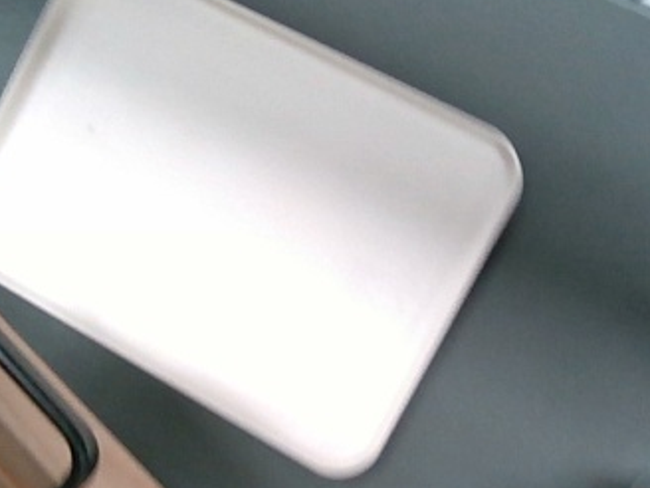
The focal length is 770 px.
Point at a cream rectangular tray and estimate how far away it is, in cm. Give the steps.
Position in the image: (232, 197)
Edges: (1, 97), (451, 323)
Apparent size = √((451 − 1)² + (323 − 97)²) = 504 px
Real size ≈ 39.4 cm
Distance from the camera = focal length × real size ÷ apparent size = 770 × 39.4 ÷ 504 = 60.2 cm
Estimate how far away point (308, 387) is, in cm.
56.3
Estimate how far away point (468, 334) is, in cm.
55.1
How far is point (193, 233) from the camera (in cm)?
57.8
